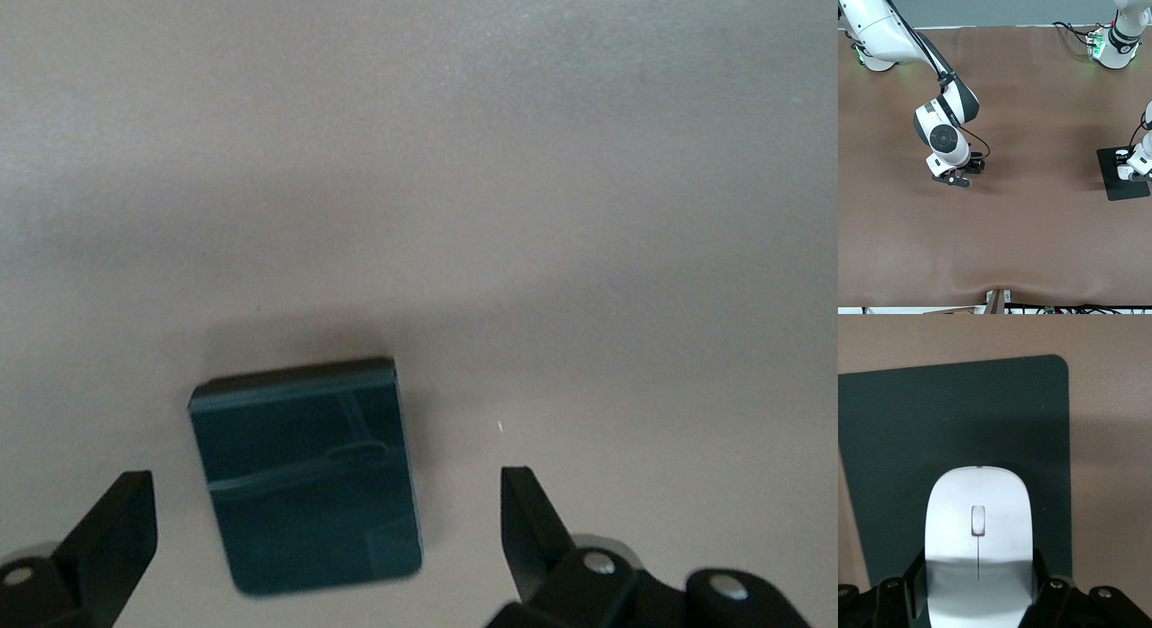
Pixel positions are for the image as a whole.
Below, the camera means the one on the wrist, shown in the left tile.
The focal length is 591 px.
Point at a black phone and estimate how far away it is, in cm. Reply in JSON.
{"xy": [306, 476], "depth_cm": 20.1}
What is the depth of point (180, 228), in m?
0.197
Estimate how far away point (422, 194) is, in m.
0.194
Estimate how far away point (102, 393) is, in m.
0.211
